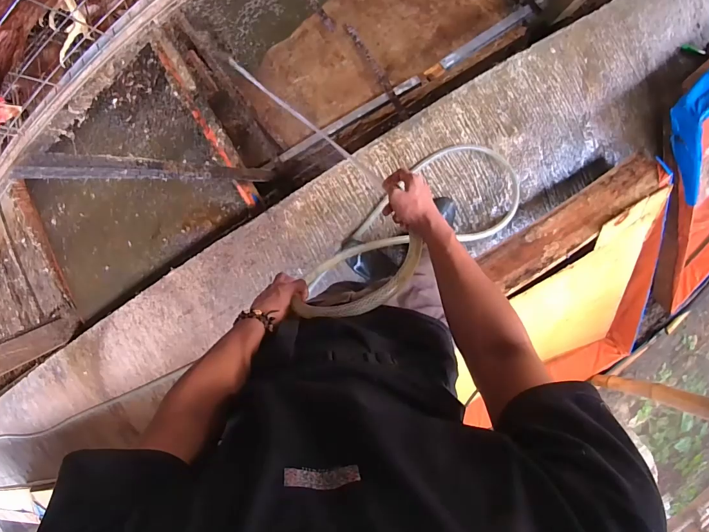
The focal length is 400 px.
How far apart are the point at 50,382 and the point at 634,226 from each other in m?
2.694

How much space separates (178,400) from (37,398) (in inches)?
84.92

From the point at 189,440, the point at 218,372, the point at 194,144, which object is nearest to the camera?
the point at 189,440

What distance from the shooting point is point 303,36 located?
5.319 feet

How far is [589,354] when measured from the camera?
1.794 m

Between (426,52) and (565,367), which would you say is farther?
(565,367)

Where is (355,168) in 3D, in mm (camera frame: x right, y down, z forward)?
(6, -323, 1286)

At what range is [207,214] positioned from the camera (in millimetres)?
1511

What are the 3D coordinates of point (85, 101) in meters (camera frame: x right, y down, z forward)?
(-0.521, -0.312, 0.591)

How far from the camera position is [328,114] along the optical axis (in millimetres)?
1647

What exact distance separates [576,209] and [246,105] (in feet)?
4.409

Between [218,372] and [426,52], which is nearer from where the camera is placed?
[218,372]

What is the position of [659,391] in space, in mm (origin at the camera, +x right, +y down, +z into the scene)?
(1013, 442, 965)

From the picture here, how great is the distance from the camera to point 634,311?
145.1 cm

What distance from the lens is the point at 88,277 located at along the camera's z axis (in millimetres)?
1652

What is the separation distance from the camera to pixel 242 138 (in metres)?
1.709

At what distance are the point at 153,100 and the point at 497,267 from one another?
148.8cm

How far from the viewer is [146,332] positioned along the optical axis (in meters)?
1.503

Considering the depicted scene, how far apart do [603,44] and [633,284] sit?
94.3cm

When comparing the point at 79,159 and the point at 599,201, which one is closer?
the point at 79,159

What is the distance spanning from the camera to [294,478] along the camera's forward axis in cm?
22.9

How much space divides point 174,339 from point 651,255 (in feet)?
6.279

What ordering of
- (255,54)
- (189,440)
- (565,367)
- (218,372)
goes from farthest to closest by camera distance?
(565,367) → (255,54) → (218,372) → (189,440)
